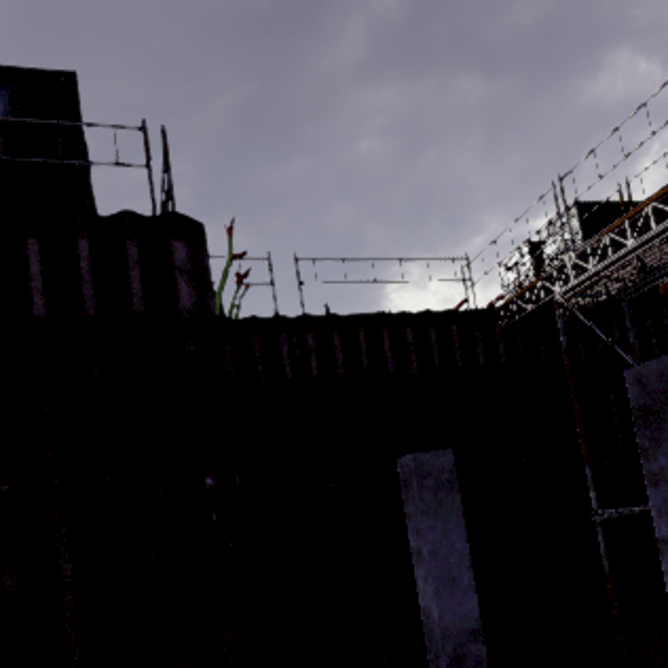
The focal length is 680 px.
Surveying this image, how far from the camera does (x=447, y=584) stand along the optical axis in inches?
330

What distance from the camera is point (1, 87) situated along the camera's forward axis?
46.0 ft

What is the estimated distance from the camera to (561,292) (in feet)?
38.6

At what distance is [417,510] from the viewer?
8.72m

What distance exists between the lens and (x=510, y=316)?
46.7ft

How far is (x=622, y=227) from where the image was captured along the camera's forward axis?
35.1ft

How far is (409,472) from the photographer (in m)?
8.96

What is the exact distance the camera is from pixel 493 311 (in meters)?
14.1
